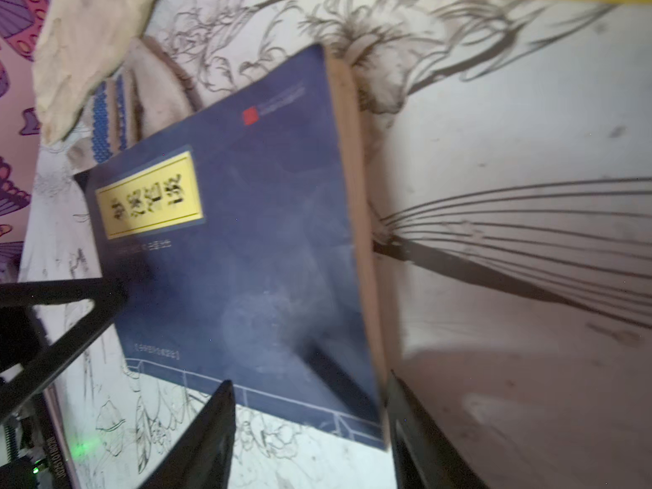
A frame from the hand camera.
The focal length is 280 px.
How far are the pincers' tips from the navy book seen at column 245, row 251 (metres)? 0.059 m
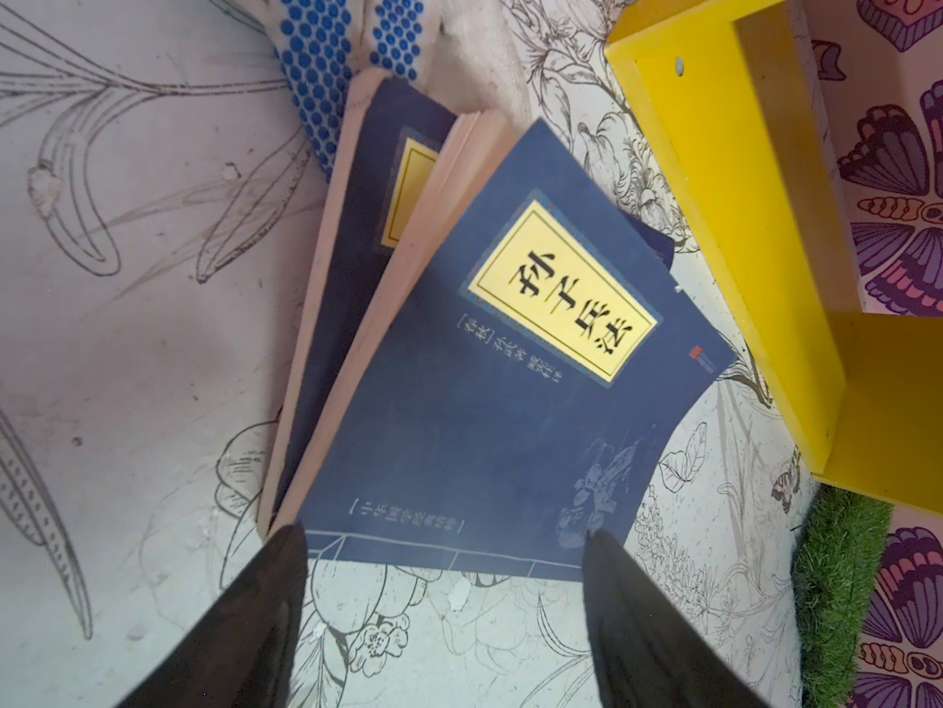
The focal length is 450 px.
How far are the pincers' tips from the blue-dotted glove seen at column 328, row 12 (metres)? 0.134 m
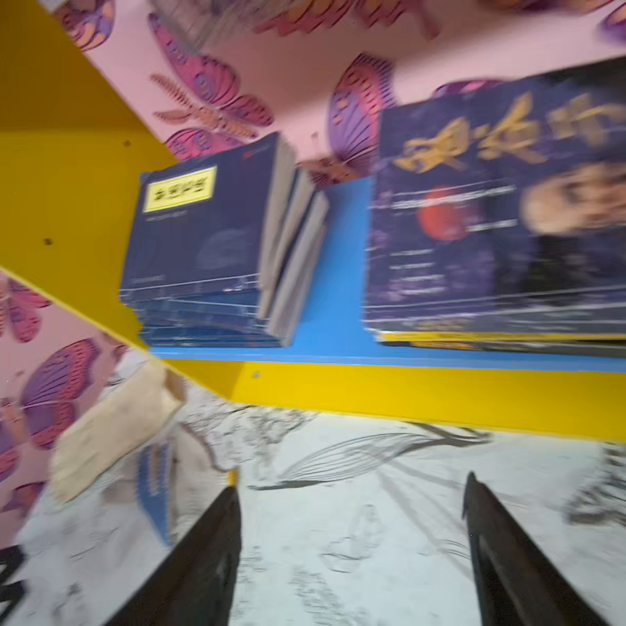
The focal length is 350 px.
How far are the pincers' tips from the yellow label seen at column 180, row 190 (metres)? 0.330 m
